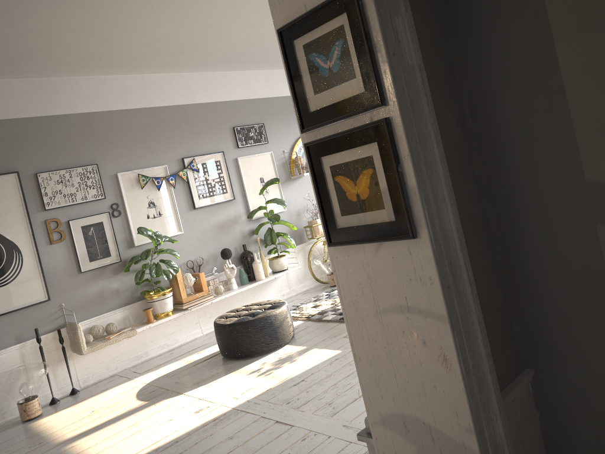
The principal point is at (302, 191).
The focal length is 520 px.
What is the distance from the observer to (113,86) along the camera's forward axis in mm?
5611

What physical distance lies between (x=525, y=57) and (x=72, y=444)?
3.77 metres

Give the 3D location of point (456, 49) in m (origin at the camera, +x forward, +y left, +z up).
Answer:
(1.79, -0.53, 0.49)

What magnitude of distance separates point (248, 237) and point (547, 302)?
499 centimetres

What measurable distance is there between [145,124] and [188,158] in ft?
2.01

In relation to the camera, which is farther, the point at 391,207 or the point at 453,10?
the point at 453,10

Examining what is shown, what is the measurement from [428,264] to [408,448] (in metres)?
0.65

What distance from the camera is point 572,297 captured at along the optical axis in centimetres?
167

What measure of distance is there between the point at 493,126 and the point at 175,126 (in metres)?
4.80

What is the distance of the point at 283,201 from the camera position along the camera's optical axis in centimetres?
652

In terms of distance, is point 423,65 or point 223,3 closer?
point 423,65

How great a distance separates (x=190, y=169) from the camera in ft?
19.9

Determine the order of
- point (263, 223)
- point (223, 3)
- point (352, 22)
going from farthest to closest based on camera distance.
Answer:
point (263, 223) → point (223, 3) → point (352, 22)

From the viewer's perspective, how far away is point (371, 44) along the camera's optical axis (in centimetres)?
150

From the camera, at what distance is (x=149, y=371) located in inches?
196

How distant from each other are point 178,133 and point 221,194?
2.88 ft

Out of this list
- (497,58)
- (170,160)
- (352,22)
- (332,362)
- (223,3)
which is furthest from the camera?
(170,160)

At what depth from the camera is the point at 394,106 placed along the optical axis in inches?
58.7

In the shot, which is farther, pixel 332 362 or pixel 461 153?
pixel 332 362

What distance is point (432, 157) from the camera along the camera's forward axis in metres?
1.54

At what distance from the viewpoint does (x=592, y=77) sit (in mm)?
1511

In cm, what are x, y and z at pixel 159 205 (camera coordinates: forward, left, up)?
(574, 157, -16)

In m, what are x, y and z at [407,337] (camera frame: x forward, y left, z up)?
(1.61, -0.33, -0.45)
